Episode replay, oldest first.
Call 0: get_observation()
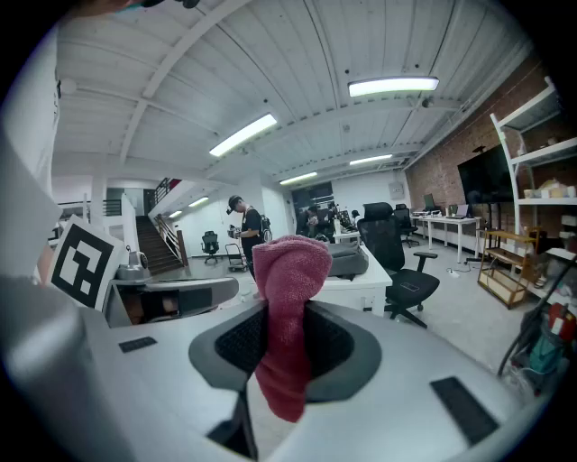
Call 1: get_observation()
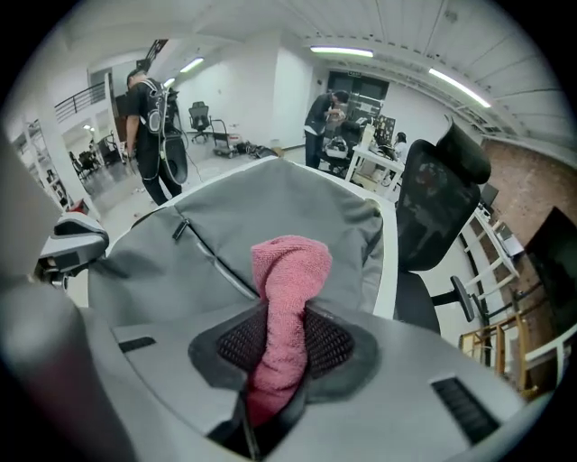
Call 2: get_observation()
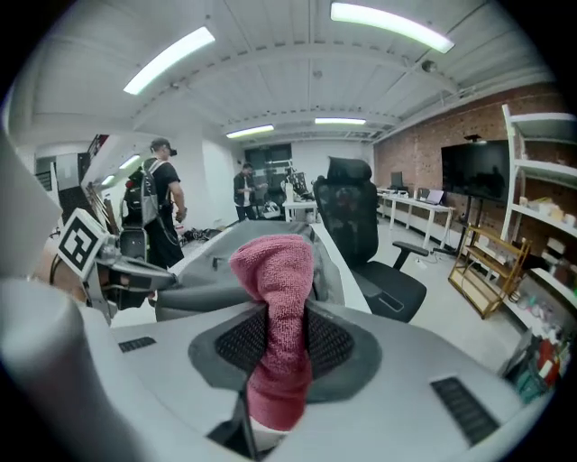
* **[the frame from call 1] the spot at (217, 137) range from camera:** 8 ft
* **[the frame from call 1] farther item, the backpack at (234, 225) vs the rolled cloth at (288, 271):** The backpack
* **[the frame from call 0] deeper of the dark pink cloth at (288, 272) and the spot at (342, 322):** The dark pink cloth at (288, 272)
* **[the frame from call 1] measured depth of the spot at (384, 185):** 8 ft
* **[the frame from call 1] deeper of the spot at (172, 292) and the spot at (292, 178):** The spot at (292, 178)
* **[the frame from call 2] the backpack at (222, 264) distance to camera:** 1 ft
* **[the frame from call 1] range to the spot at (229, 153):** 8 ft
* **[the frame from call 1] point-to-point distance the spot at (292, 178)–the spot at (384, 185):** 11 ft
